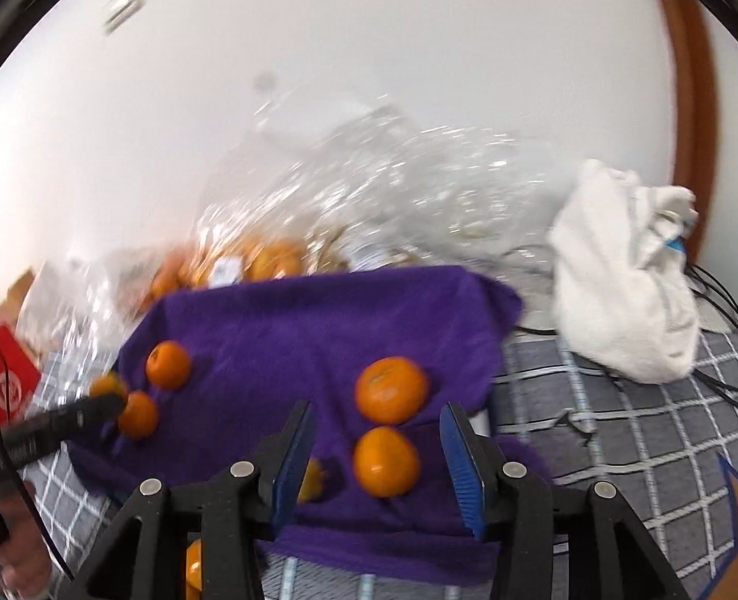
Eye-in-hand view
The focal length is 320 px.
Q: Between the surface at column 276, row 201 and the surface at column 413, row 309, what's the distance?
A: ~8.9 in
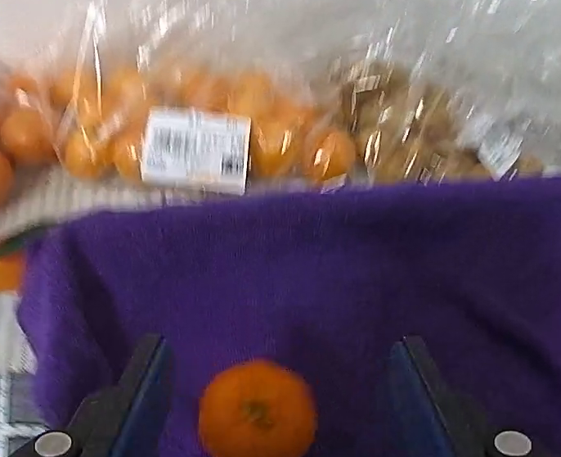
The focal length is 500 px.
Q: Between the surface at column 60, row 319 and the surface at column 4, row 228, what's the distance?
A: ~4.1 in
